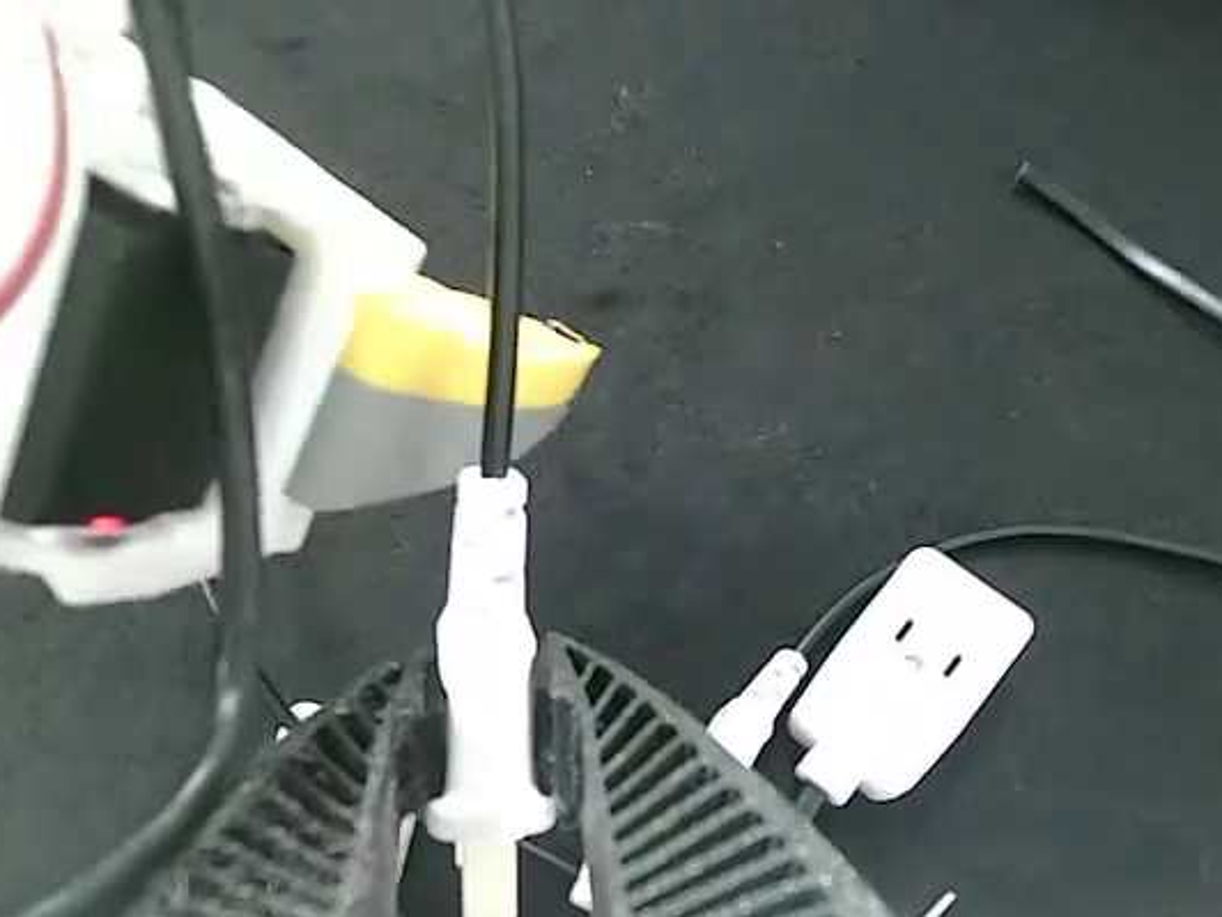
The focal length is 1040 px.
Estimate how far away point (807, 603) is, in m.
0.247
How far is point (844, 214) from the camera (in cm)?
29.3
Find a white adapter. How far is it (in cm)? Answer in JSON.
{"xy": [938, 637], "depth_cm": 22.3}
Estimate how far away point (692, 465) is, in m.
0.261
